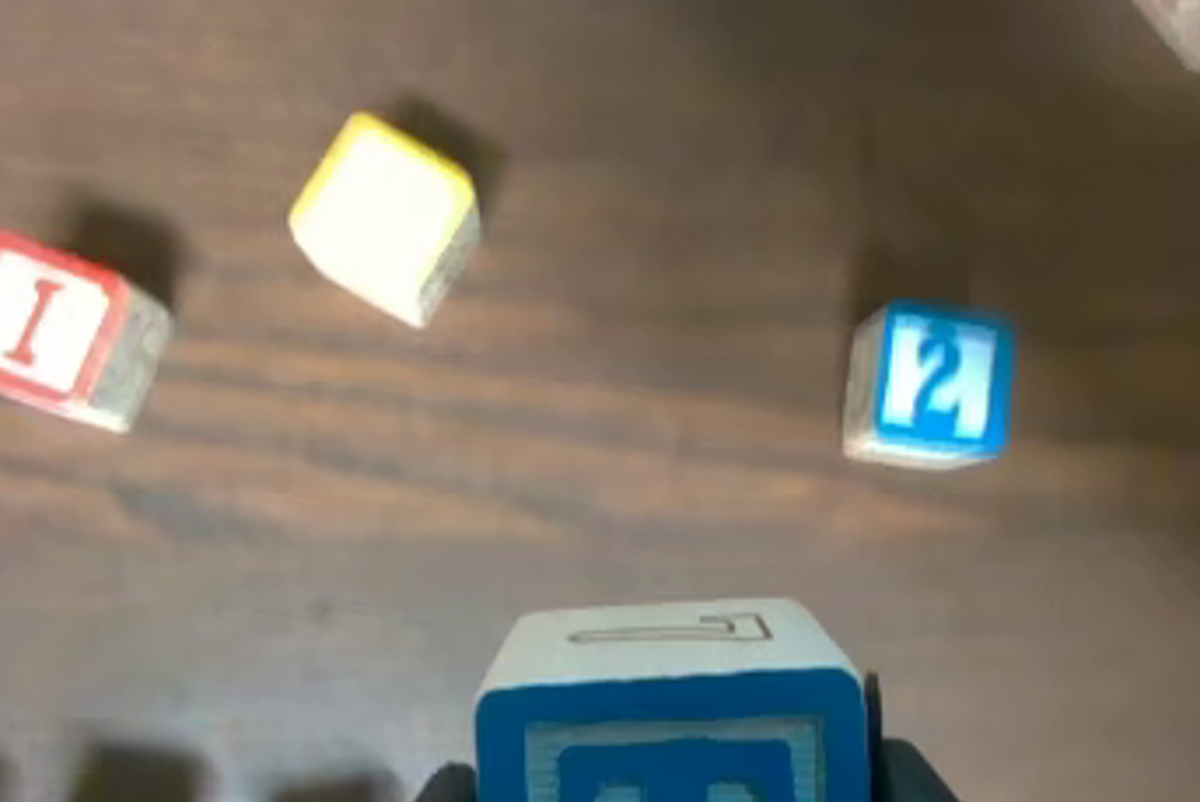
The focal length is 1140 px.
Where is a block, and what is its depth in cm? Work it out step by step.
Pixel: (57, 334)
Edge pixels: (28, 404), (85, 261)
Apparent span = sqrt((85 - 28)**2 + (404 - 261)**2) = 154 px
Physical span ~ 3.2 cm
Depth = focal length * physical span / apparent span = 1140 * 3.2 / 154 = 23.7 cm
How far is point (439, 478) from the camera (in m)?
0.269
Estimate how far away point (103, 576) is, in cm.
26.0
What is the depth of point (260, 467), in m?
0.266
